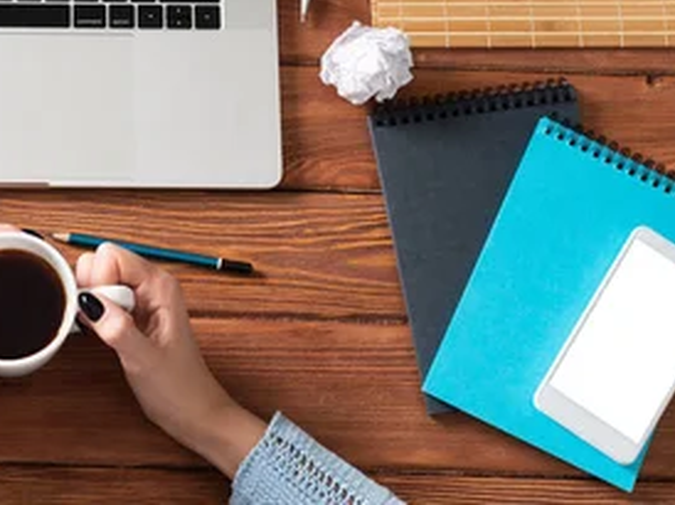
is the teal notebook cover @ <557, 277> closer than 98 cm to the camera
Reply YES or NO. NO.
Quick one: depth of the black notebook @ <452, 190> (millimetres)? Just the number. 1379
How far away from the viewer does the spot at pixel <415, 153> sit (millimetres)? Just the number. 1384
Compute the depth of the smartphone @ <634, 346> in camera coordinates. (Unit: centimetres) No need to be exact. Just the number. 133
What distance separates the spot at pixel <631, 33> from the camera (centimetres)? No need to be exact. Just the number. 141
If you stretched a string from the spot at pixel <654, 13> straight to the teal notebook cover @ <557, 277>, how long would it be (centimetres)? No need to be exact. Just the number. 19
